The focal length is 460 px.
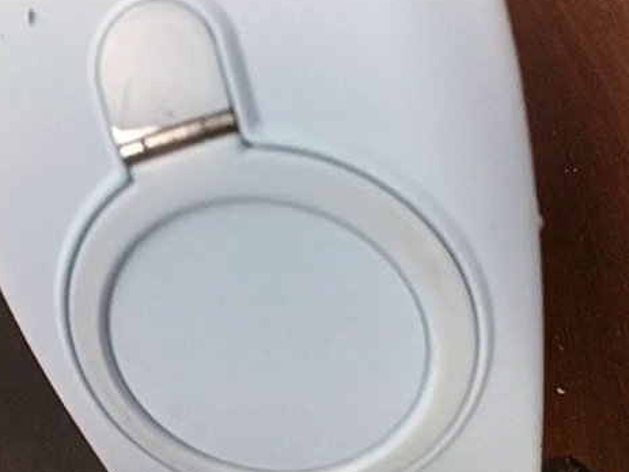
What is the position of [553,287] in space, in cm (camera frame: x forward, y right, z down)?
(23.4, 13.4, 2.9)

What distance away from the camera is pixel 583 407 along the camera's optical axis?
0.210 metres

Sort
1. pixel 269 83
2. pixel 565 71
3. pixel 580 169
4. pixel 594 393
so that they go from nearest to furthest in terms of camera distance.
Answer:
pixel 269 83, pixel 594 393, pixel 580 169, pixel 565 71

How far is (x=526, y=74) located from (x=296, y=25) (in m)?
0.290

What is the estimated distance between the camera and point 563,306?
23.0 cm

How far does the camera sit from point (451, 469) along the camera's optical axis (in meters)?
0.063

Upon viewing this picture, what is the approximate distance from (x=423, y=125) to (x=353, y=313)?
24 millimetres

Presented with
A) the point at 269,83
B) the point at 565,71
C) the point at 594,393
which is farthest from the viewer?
the point at 565,71

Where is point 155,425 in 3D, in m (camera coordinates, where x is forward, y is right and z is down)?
(0.062, -0.024, 0.028)

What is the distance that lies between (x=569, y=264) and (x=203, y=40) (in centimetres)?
24.9

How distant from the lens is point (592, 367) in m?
0.215

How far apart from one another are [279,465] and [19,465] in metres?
0.350

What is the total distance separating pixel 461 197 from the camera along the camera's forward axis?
0.049 metres

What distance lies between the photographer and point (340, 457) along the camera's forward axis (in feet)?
0.204

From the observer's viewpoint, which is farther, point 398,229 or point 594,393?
point 594,393

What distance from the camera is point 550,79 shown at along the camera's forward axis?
27.2 centimetres

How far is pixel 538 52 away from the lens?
281mm

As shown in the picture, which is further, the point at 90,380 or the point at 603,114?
the point at 603,114

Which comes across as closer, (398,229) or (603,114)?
(398,229)

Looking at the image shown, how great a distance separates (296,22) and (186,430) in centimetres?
5.6

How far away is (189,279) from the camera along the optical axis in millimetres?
55

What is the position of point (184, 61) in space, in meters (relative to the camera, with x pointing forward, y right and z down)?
(0.046, -0.014, -0.019)
